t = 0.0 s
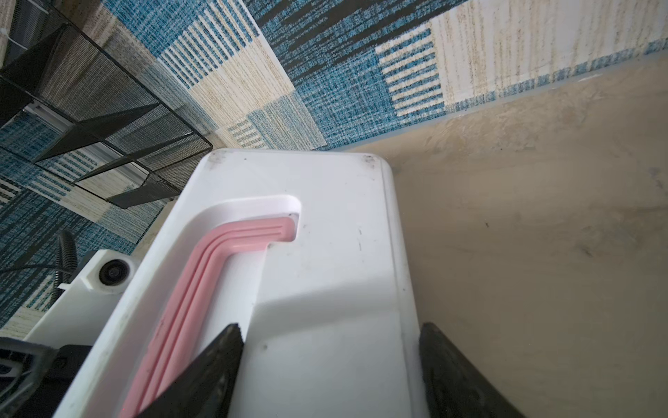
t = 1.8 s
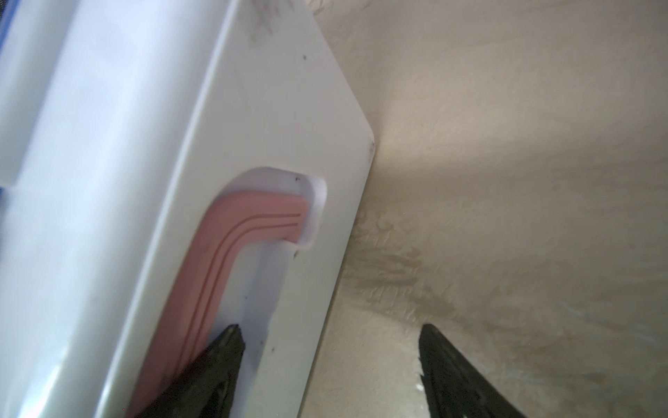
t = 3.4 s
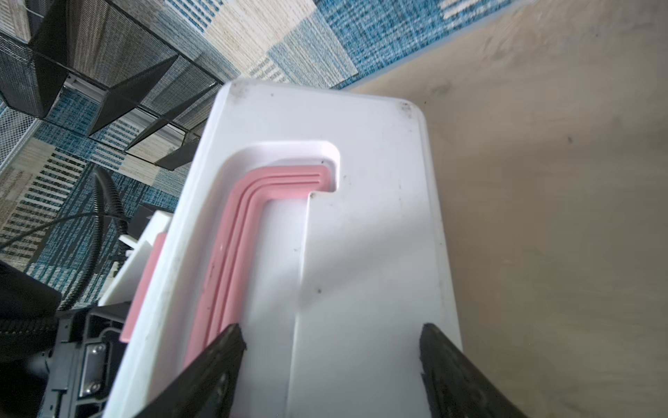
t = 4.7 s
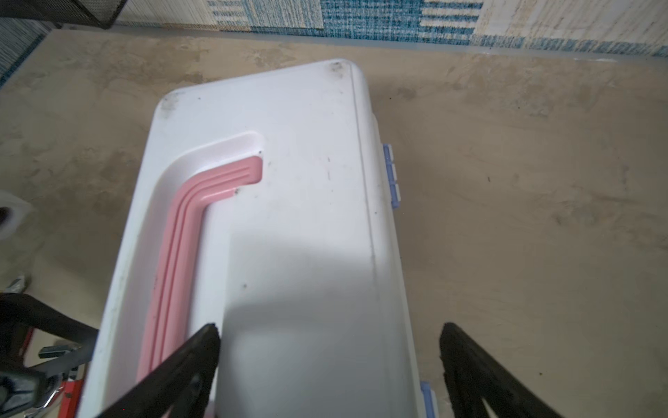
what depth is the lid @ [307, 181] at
11.1 centimeters

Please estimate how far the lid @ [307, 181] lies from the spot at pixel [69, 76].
58.3 centimeters

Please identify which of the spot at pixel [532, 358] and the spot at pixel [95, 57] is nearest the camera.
the spot at pixel [532, 358]

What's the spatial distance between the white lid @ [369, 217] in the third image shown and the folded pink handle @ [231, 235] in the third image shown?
6.8 centimeters

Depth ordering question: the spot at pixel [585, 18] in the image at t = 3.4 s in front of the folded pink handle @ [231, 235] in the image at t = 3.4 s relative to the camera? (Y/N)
N

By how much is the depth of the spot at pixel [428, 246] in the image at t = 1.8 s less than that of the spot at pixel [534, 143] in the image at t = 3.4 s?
5.7 centimeters

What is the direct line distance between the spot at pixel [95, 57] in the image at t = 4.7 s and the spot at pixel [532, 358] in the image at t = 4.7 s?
72.4 centimeters

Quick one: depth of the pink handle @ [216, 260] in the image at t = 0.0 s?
14.1 centimeters

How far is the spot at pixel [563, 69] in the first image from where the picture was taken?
28.1 centimeters

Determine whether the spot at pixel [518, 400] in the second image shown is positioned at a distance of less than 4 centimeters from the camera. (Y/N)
N

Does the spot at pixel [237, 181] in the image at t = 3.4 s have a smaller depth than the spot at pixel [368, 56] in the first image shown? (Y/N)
Y

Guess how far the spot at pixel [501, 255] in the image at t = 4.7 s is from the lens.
20.6 centimeters

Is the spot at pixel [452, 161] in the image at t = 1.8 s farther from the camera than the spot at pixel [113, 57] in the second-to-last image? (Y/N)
N

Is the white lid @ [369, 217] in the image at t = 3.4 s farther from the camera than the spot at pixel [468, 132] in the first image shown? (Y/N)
N

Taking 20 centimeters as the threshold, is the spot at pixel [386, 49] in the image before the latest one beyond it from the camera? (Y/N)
Y

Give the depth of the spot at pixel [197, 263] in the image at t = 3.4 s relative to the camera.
10.9 centimeters

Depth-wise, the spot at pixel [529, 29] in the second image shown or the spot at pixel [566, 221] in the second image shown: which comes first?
the spot at pixel [566, 221] in the second image shown

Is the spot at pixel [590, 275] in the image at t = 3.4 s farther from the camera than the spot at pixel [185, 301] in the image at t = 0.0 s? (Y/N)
Y

